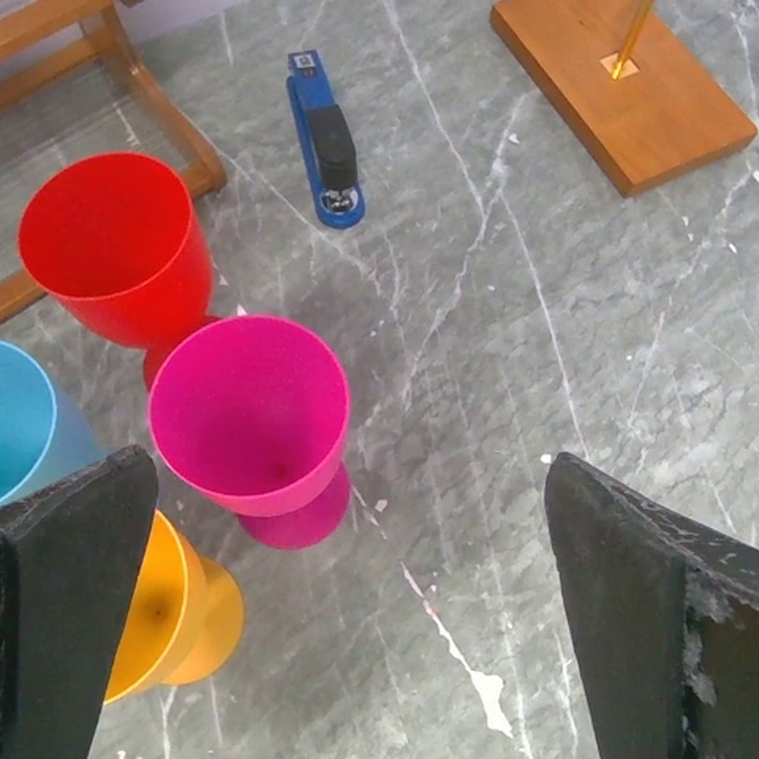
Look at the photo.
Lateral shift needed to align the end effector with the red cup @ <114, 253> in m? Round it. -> 0.14 m left.
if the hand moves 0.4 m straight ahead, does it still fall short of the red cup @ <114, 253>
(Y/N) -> N.
